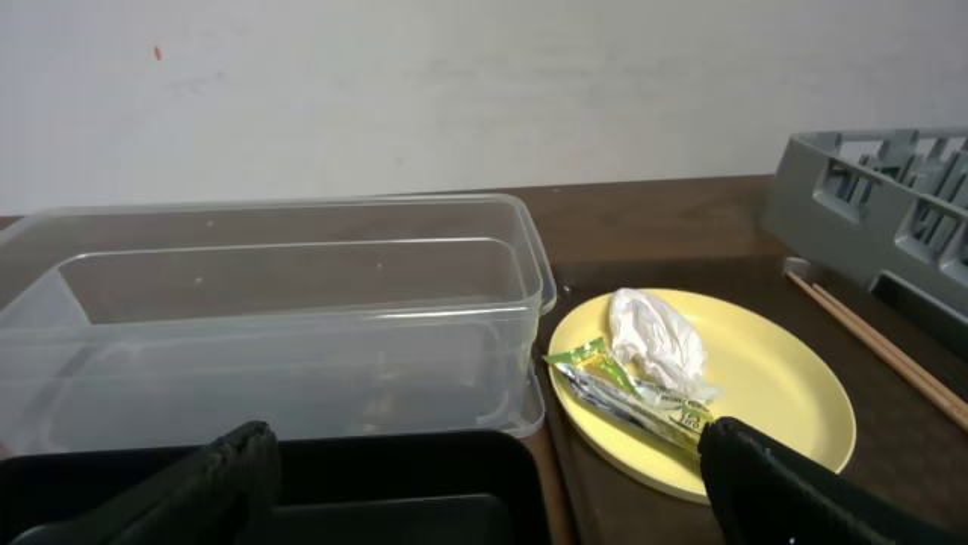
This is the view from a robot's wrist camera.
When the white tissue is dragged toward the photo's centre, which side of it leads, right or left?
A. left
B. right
A. left
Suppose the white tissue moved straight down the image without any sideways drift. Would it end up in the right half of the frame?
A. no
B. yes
B. yes
